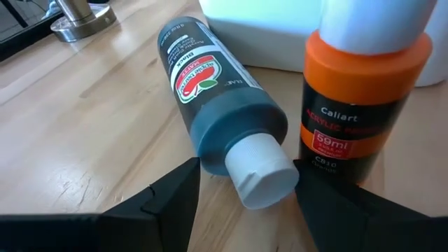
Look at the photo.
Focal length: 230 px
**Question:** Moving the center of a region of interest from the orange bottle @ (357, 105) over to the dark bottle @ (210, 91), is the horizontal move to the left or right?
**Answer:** Left

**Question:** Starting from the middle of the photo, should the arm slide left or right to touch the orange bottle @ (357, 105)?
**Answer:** Right

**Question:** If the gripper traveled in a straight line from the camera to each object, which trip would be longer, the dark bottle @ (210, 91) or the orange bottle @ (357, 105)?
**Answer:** The dark bottle

